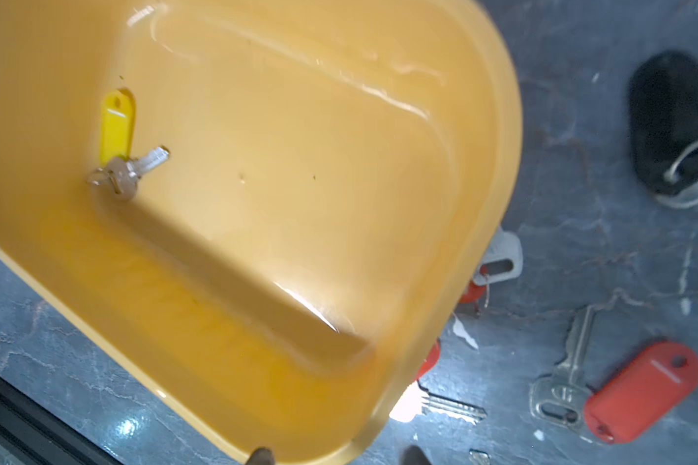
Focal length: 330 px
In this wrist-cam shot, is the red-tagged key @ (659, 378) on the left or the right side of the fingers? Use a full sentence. To reach the red-tagged key @ (659, 378), the hand has to go right.
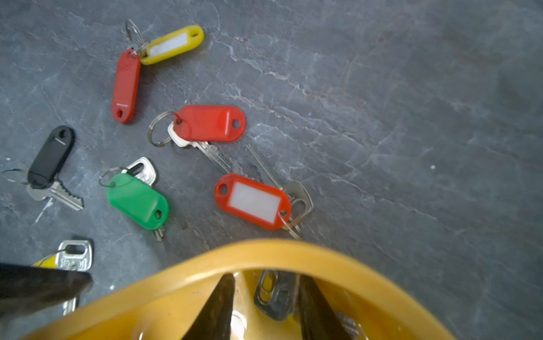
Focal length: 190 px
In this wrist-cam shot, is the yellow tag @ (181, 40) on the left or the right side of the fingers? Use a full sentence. To reach the yellow tag @ (181, 40), the hand has to go left.
